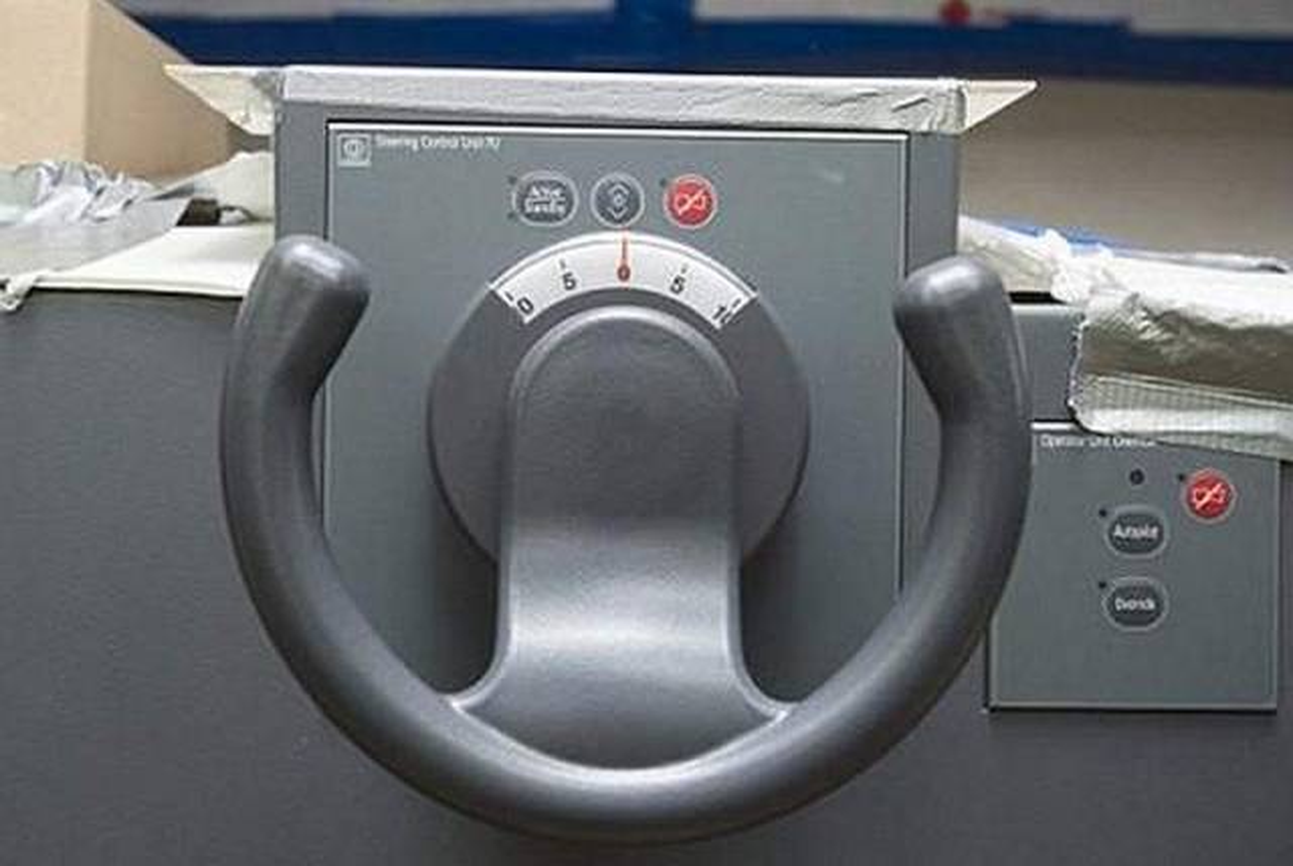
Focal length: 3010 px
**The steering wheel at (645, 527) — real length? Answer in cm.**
24.5

